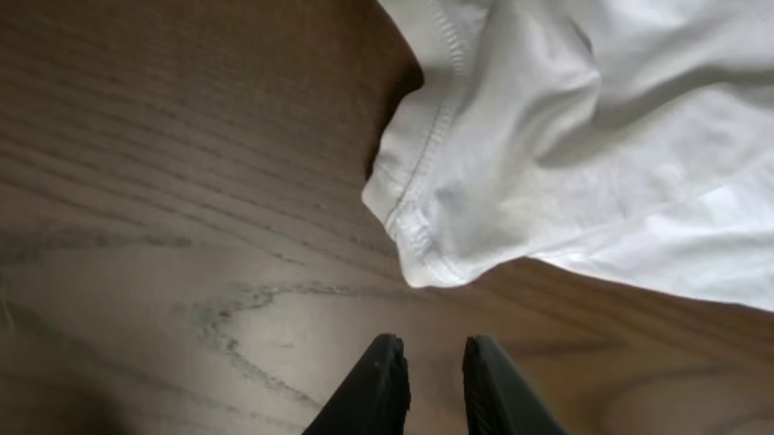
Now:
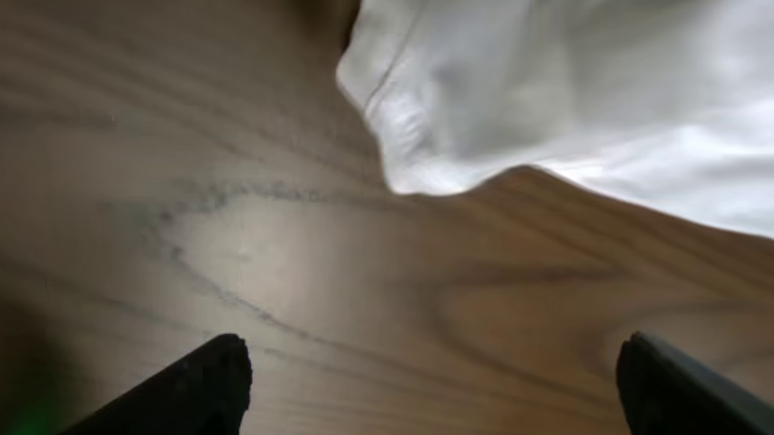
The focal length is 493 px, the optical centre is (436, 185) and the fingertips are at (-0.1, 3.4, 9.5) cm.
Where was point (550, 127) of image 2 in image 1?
[528, 230]
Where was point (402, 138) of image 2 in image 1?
[415, 244]
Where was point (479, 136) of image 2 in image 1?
[476, 239]
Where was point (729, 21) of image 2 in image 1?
[661, 138]
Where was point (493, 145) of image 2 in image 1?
[487, 246]
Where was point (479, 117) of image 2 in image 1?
[475, 224]
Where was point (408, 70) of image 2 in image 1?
[418, 192]
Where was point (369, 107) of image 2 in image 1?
[388, 222]
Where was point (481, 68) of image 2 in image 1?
[473, 188]
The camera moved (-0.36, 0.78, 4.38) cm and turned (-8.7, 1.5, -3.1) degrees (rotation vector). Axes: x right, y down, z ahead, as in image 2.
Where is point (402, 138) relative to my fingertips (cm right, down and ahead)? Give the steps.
Match in image 1: (415, 244)
Lens distortion: small
Corrected for the turn = (415, 244) rotated by (8.7, -1.5, 3.1) degrees = (401, 167)
Shift in y = 167 − 138 = 29 px
Pixels from centre = 167 − 185 = -18 px
Depth = (focal length × move down − pixels from centre × move ahead) / shift = (493 × 0.78 − (-18) × 4.38) / 29 = (384.54 − (-78.84)) / 29 = 463.38 / 29 = 16.0 cm
Right of the camera = (x − centre x) × depth / focal length = (402 − 436) × 16.0 / 493 = -1.1 cm
Down from the camera = (y − centre y) × depth / focal length = (138 − 185) × 16.0 / 493 = -1.5 cm
Offset = (right, down, depth) − fingertips = (-1.1, -1.5, 16.0) − (-0.1, 3.4, 9.5) = (-1.0, -4.9, 6.5) cm
Is that point where the fingertips would close? no
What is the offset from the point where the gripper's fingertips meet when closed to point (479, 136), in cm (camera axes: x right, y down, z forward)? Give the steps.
Match in image 1: (476, 239)
Lens distortion: small
Corrected for the turn = (476, 239) rotated by (8.7, -1.5, 3.1) degrees = (462, 166)
Shift in y = 166 − 136 = 30 px
Pixels from centre = 166 − 185 = -19 px
Depth = (focal length × move down − pixels from centre × move ahead) / shift = (493 × 0.78 − (-19) × 4.38) / 30 = (384.54 − (-83.22)) / 30 = 467.76 / 30 = 15.6 cm
Right of the camera = (x − centre x) × depth / focal length = (479 − 436) × 15.6 / 493 = 1.4 cm
Down from the camera = (y − centre y) × depth / focal length = (136 − 185) × 15.6 / 493 = -1.6 cm
Offset = (right, down, depth) − fingertips = (1.4, -1.6, 15.6) − (-0.1, 3.4, 9.5) = (1.5, -5.0, 6.1) cm
Is that point where the fingertips would close? no
